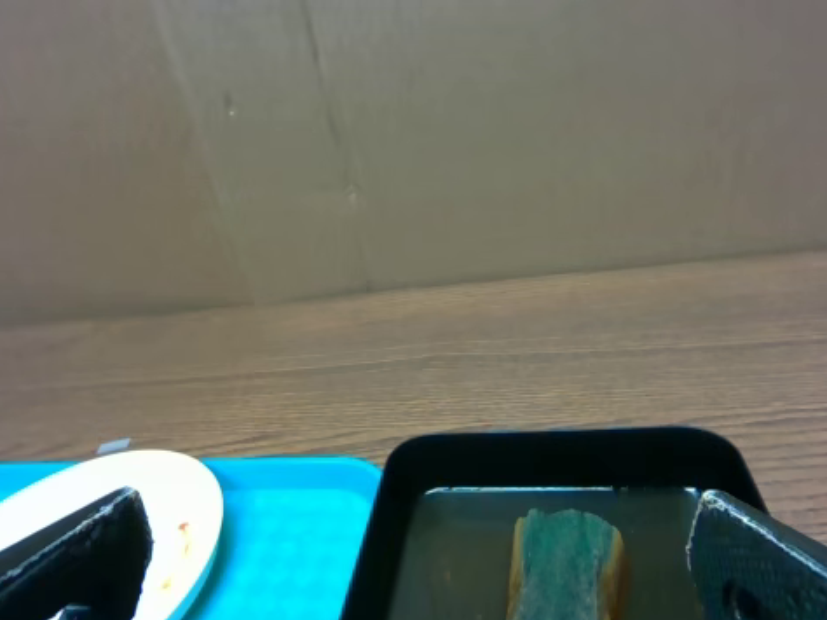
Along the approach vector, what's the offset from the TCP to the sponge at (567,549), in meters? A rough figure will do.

0.12 m.

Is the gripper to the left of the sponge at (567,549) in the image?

Yes.

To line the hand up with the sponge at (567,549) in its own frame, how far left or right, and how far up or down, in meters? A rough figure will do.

Right by 0.07 m, down by 0.14 m.

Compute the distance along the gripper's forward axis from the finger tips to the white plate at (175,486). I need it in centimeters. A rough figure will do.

22 cm.

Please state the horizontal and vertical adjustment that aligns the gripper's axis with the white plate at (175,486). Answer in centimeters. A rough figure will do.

Left by 16 cm, down by 19 cm.

